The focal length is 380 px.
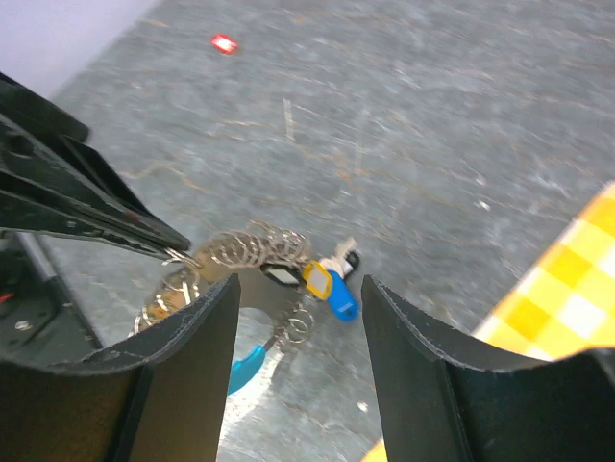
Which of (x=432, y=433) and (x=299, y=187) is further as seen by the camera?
(x=299, y=187)

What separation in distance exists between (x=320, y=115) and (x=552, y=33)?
25.4 cm

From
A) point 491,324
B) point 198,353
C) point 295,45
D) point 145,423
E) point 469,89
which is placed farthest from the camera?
point 295,45

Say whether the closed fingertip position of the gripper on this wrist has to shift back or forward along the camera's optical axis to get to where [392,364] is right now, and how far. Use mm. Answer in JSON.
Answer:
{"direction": "back", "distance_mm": 48}

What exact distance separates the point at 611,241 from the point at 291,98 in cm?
34.2

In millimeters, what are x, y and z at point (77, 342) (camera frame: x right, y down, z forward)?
(-239, 115, 389)

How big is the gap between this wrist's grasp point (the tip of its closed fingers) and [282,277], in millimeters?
98

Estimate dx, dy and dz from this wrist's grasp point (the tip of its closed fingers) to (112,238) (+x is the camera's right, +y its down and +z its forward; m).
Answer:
(-0.083, -0.018, 0.015)

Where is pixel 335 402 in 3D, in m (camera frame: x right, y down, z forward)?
(0.024, 0.139, 0.304)

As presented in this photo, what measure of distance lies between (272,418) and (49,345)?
26.0cm

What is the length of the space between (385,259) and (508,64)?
24.6cm

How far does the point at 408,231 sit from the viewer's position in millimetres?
345

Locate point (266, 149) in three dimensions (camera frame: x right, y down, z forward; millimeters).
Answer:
(-44, -93, 426)

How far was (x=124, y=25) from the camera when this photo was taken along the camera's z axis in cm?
61.1

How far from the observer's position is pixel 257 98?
0.46 meters

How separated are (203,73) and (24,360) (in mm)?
401

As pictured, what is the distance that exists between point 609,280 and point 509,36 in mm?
275

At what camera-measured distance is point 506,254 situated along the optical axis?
0.31 metres

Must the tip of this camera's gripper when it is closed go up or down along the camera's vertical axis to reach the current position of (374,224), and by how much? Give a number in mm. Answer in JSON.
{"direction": "up", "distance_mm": 28}

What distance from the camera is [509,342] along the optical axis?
28.1cm

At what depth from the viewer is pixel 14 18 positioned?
55.7 cm

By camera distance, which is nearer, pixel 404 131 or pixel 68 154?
pixel 68 154

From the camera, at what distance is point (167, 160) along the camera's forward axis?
0.46m

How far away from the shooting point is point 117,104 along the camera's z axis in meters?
0.53

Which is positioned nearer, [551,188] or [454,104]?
[551,188]

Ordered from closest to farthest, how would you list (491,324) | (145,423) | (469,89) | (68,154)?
1. (145,423)
2. (68,154)
3. (491,324)
4. (469,89)

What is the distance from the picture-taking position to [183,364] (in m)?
0.08
